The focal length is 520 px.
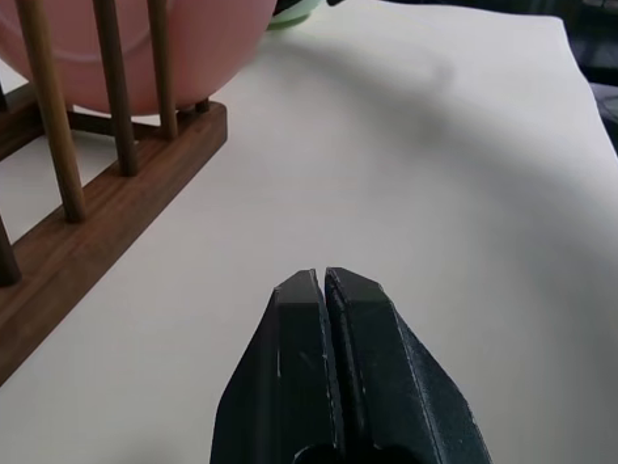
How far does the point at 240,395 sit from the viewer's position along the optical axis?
2.65 inches

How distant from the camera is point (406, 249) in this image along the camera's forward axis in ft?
0.73

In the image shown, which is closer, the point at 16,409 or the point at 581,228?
the point at 16,409

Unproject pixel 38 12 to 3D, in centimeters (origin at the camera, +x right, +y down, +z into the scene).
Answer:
(-8.2, -6.7, 15.3)

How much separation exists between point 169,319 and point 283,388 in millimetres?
121

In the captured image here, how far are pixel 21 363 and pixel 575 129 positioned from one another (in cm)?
34.0

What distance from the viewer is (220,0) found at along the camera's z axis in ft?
0.72

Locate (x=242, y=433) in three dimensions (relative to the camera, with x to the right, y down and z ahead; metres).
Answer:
(-0.008, 0.024, 0.062)

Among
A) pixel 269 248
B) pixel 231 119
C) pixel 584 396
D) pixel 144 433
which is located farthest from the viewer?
pixel 231 119

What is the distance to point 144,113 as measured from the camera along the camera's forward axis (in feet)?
0.86

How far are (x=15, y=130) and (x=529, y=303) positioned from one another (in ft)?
0.85

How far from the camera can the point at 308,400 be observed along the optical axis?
63mm

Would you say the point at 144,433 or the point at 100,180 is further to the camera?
the point at 100,180

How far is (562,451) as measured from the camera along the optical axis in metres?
0.15

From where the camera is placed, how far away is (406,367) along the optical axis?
0.07 metres

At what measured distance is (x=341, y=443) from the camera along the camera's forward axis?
0.06 metres

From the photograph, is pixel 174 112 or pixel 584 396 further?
pixel 174 112

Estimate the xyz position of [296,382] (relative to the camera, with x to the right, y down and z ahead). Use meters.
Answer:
(-0.002, 0.019, 0.066)

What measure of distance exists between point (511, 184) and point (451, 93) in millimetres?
124

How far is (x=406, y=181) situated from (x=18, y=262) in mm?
183

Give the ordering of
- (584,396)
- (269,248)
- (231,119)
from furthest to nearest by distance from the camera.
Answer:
1. (231,119)
2. (269,248)
3. (584,396)

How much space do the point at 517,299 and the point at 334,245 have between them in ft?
0.24

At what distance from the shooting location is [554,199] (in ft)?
0.88
